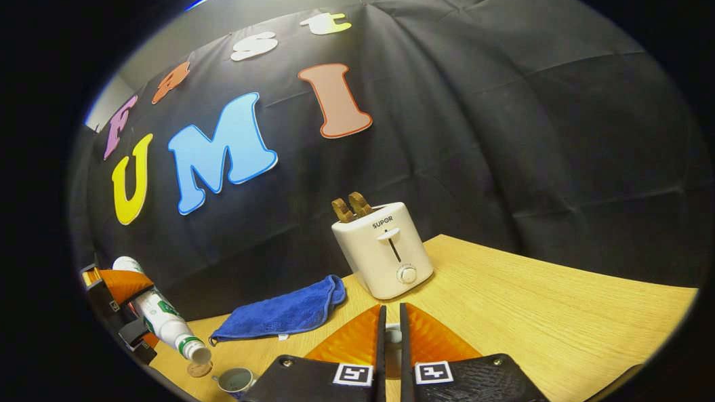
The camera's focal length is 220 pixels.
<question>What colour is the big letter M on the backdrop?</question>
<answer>Light blue</answer>
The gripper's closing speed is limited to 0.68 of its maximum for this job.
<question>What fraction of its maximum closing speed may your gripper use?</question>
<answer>0.68 of maximum</answer>
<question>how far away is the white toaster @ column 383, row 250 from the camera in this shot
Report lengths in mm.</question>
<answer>340</answer>
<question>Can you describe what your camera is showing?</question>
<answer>A gripper faces a wooden table with a toaster, a blue cloth and a cup, while another gripper at the left holds a bottle, in front of a black cloth with colourful letters.</answer>
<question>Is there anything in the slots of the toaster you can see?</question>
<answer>Yes, brown slices are sticking up out of the toaster's slots.</answer>
